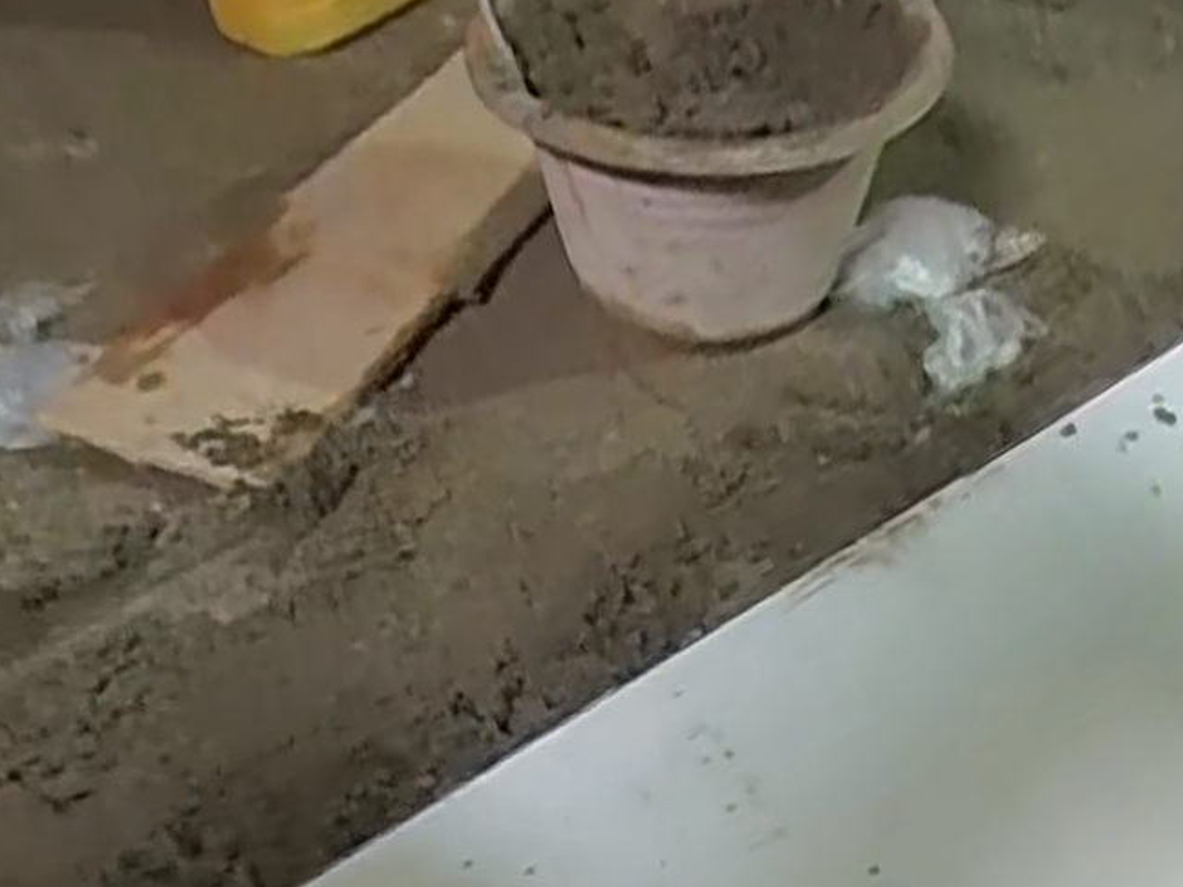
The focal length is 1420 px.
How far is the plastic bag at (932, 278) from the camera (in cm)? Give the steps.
Endpoints: (848, 249), (1039, 248)
Real size ≈ 11.6 cm
Size in the image = √((1039 - 848)² + (249 - 248)²) = 191 px
Distance = focal length · real size / size in the image = 1420 · 11.6 / 191 = 86.2 cm
